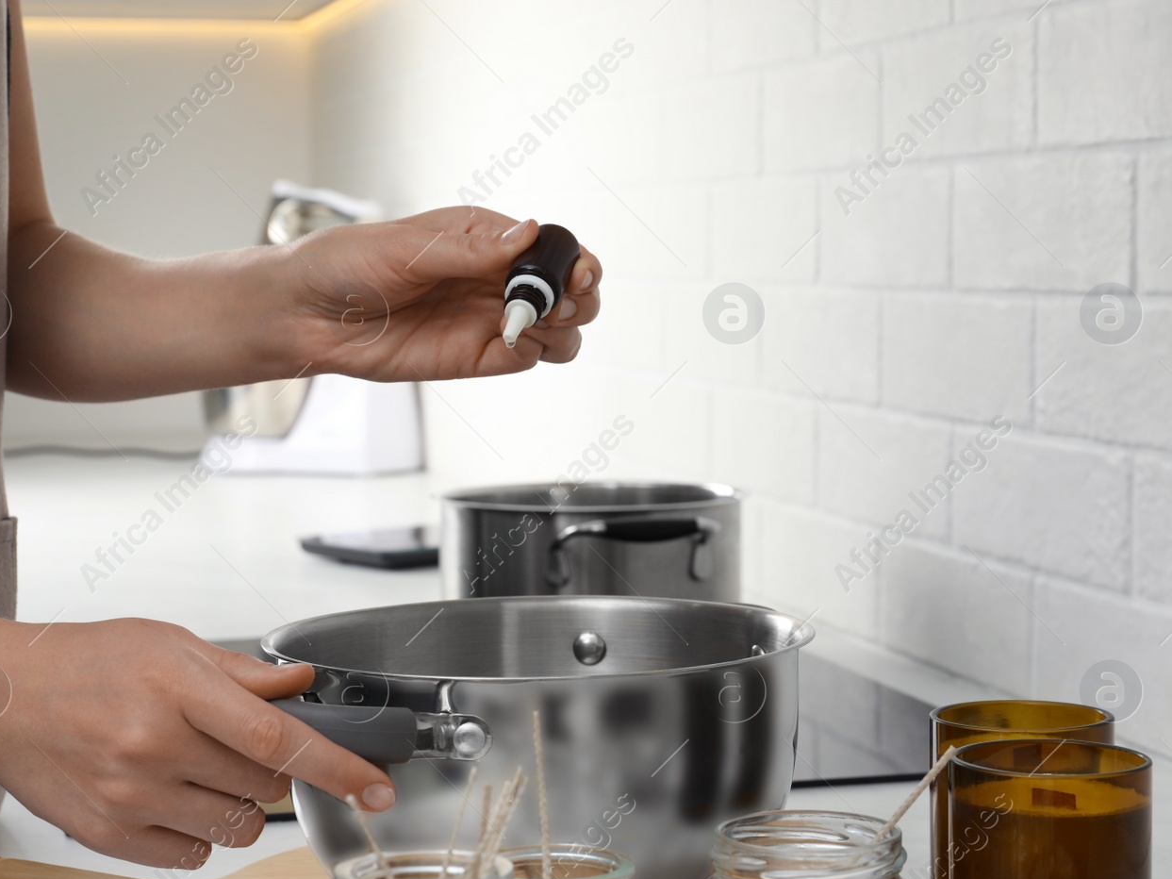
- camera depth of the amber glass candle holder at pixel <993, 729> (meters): 0.865
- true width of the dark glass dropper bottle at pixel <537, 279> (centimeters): 2.4
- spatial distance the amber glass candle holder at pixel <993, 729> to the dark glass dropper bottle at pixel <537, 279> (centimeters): 27.4
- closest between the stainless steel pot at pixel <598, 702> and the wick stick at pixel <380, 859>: wick stick
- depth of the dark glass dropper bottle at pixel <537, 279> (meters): 0.973
